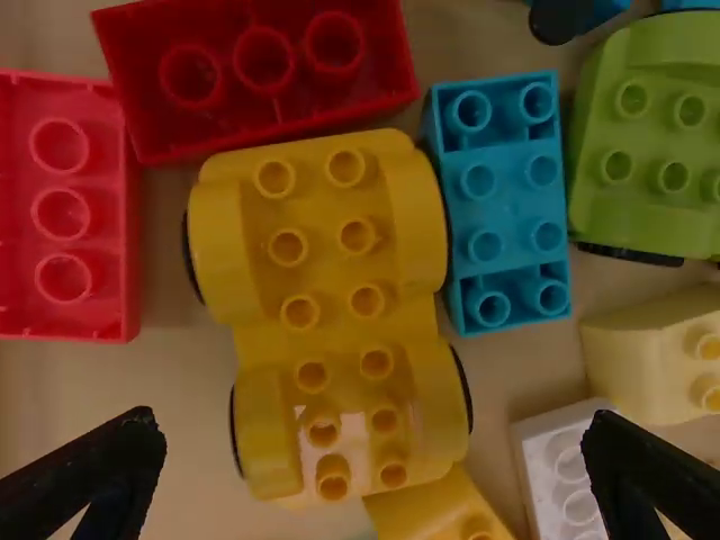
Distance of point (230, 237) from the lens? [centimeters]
9.5 cm
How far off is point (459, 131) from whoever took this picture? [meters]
0.106 m
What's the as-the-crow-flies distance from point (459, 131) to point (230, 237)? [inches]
2.3 in
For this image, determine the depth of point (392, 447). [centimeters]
11.7 cm
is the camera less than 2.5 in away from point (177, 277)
no
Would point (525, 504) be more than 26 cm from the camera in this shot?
no
